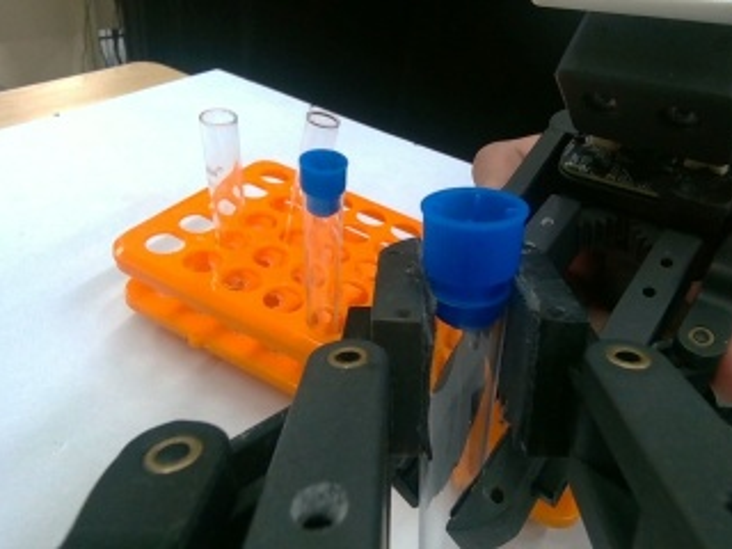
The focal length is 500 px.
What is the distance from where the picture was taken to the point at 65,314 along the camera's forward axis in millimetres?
265

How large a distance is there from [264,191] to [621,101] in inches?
8.69

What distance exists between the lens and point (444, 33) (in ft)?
3.343

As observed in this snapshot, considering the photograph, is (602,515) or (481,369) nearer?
(602,515)

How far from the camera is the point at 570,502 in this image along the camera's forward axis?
7.60 inches

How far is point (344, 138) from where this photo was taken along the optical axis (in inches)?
18.99

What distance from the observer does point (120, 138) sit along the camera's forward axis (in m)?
0.413

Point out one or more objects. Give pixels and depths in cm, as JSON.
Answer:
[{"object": "blue cap", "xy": [474, 259], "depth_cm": 8.5}, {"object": "blue-capped tube", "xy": [321, 181], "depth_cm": 16.7}, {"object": "orange rack", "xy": [209, 259], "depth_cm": 24.7}]

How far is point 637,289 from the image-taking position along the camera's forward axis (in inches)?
4.60

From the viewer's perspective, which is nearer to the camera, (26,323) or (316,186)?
(316,186)

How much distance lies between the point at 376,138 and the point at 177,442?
45.8 centimetres

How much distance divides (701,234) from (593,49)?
0.179 feet

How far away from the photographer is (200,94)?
1.654 ft

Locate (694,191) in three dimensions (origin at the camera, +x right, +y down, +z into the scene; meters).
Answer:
(0.085, -0.022, 0.121)

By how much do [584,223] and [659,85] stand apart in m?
0.045

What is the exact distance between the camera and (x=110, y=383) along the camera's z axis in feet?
0.780

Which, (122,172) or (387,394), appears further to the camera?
(122,172)

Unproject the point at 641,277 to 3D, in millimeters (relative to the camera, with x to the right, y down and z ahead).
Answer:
(69, 1, 118)
